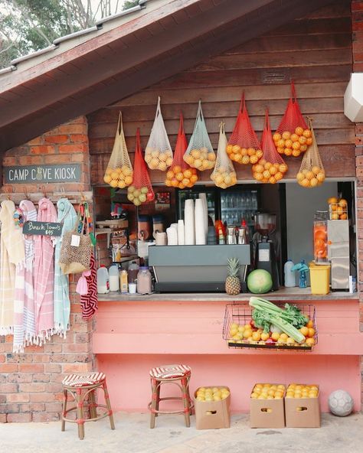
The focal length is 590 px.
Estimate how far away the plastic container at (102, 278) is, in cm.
594.9
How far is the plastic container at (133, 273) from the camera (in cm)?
610.9
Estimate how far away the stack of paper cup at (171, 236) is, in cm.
596.1
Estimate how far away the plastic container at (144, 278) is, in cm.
589.1
